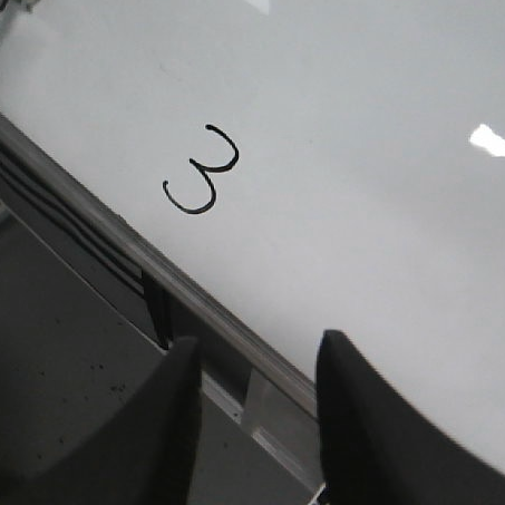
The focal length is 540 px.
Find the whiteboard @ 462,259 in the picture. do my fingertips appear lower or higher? The fingertips are lower in the picture.
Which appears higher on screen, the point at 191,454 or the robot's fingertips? In the 2D image, the robot's fingertips appear higher than the point at 191,454.
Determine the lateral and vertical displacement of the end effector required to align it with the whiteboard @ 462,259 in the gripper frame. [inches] To center the whiteboard @ 462,259 on the tool axis, the gripper moves 4.3 inches to the right and 1.9 inches down.
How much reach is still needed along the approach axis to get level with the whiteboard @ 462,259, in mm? For the fingertips to be even with the whiteboard @ 462,259, the arm must advance 169 millimeters.
